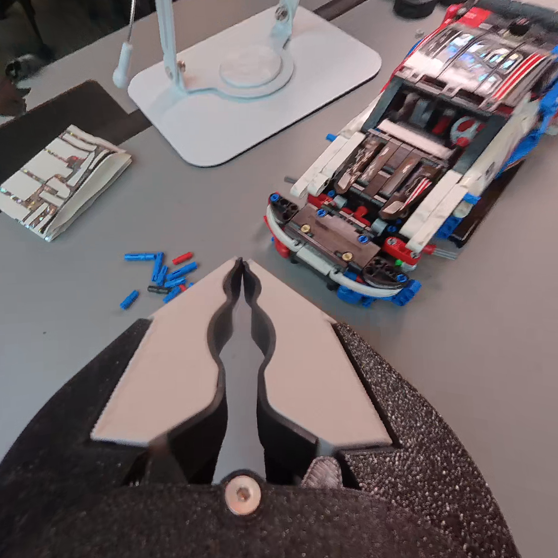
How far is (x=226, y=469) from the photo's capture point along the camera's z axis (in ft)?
0.562

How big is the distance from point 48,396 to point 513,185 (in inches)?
14.64

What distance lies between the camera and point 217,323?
9.6cm

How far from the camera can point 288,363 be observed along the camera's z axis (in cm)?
8.1

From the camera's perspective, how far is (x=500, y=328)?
0.706ft

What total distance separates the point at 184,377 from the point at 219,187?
8.67 inches

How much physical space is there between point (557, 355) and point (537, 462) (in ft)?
0.215

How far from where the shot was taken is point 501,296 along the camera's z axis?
225 mm

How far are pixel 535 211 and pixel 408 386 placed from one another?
24.7 centimetres

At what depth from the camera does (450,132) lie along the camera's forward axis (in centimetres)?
23.9

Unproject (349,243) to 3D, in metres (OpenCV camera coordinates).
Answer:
(0.041, -0.021, 0.201)

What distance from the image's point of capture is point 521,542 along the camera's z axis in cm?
16.3

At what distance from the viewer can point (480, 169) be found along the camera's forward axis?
0.211 metres

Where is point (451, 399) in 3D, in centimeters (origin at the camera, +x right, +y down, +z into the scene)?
(9.9, 7.2, 19.4)

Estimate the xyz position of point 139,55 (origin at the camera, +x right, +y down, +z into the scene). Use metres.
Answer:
(-0.165, -0.255, 0.354)

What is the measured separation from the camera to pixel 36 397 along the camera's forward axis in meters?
0.184
